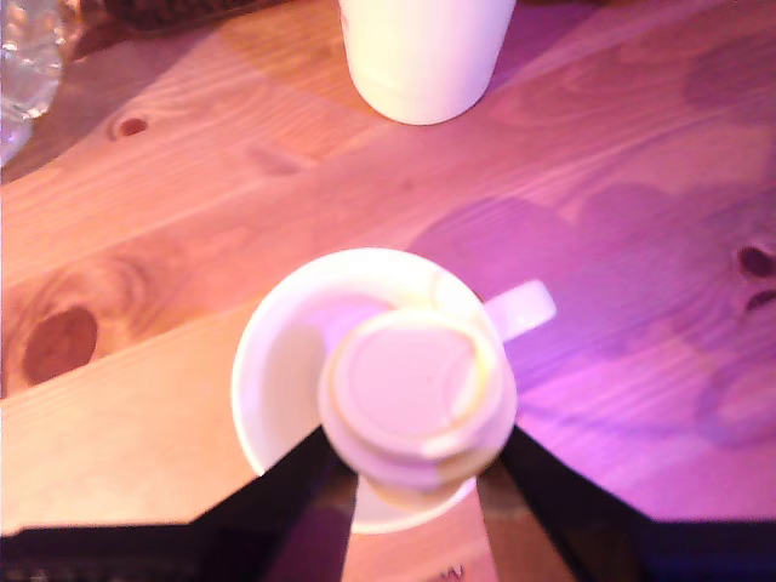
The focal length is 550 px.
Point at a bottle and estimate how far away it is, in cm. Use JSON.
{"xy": [423, 55], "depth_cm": 20.4}
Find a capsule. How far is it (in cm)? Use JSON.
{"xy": [416, 397], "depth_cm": 9.1}
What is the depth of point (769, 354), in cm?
23.9
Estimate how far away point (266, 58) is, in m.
0.261
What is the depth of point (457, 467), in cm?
8.7
